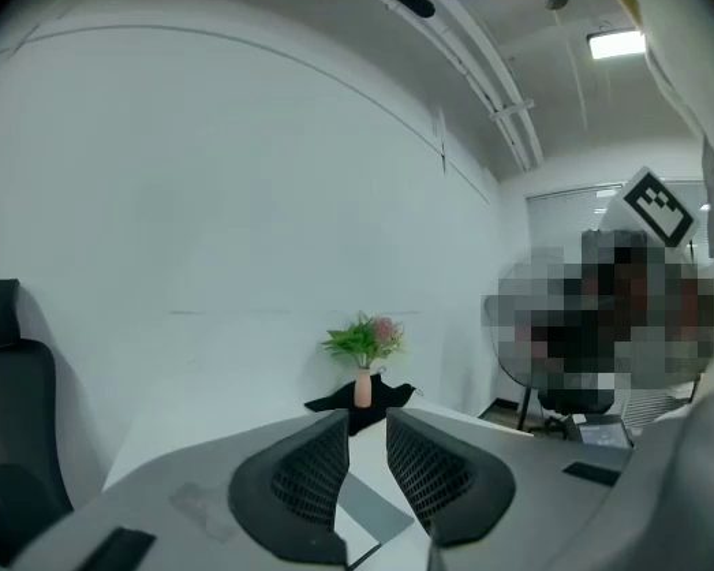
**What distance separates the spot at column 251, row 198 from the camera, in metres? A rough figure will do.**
About 0.55 m from the camera.

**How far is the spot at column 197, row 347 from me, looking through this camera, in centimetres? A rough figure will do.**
It's about 43 cm away.

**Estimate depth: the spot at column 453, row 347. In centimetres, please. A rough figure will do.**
118 cm.

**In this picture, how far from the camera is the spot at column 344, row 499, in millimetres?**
Around 239 mm.

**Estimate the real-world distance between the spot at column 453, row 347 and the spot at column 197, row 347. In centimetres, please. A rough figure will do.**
128 cm or so.

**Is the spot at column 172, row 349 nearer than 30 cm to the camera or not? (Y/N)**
N

